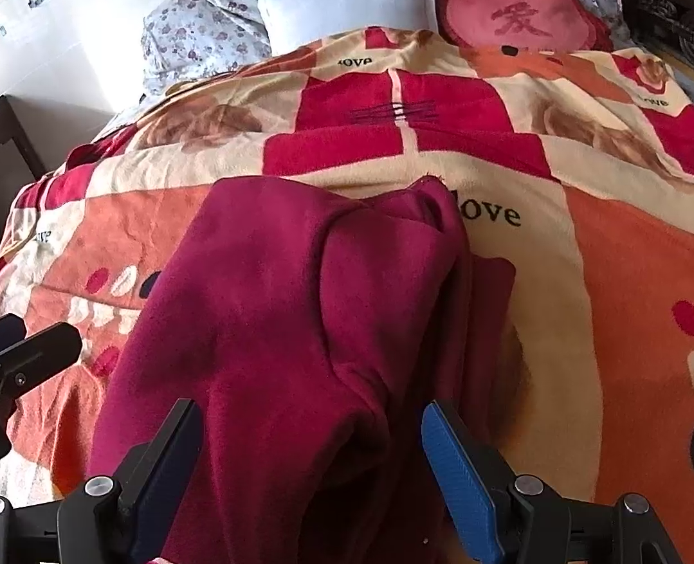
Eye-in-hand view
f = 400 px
Tell me the distance from the camera to the maroon garment at (x=303, y=363). (Unit: meters)
It may not be in the frame, in which case answer 'can't see it'.
0.181 meters.
Depth ordering question: point (x=17, y=223) in front of point (x=509, y=172) relative to the camera? Reply YES or NO.
NO.
what is distance of point (x=177, y=467) to the camera
(Unit: meters)
0.083 meters.
